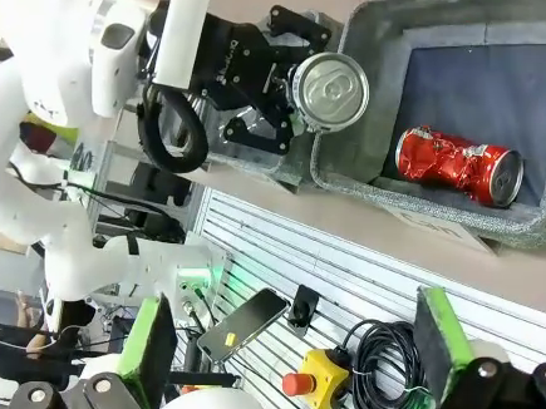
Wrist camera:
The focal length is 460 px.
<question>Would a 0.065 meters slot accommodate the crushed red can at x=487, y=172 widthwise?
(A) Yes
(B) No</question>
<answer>A</answer>
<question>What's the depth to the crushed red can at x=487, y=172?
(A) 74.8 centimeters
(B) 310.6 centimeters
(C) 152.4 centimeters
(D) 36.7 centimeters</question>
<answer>D</answer>
